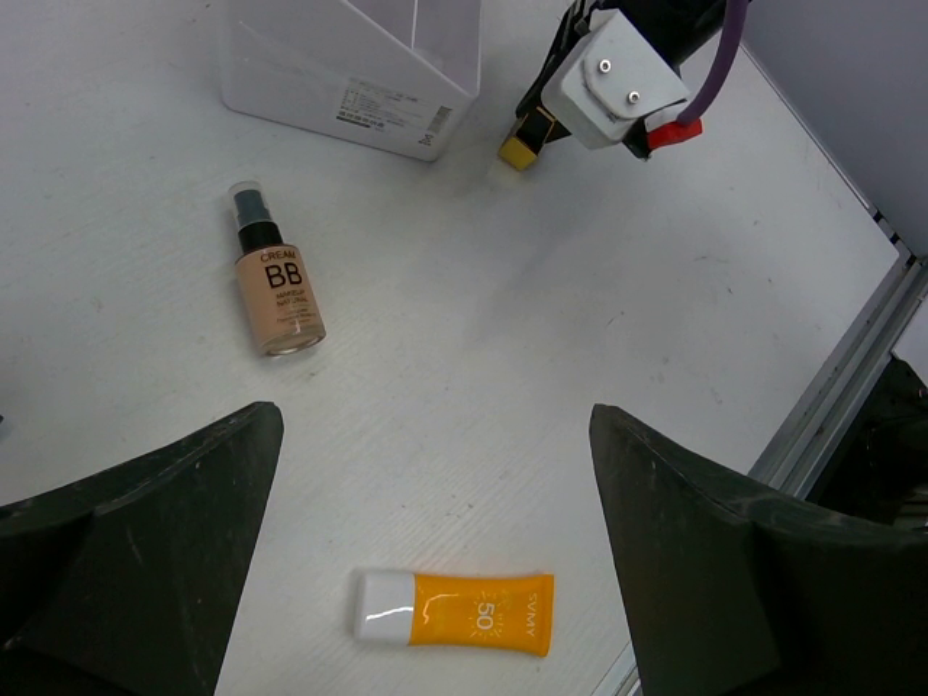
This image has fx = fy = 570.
Question: What does the white cap @ (x=387, y=590) measure across? Round it.
Answer: 3cm

Question: the smooth orange tube @ (x=485, y=612) how wide
Round it.
Answer: 3cm

Question: How far from the beige bottle @ (x=282, y=308) is the white cap @ (x=387, y=590)? Round it.
Answer: 16cm

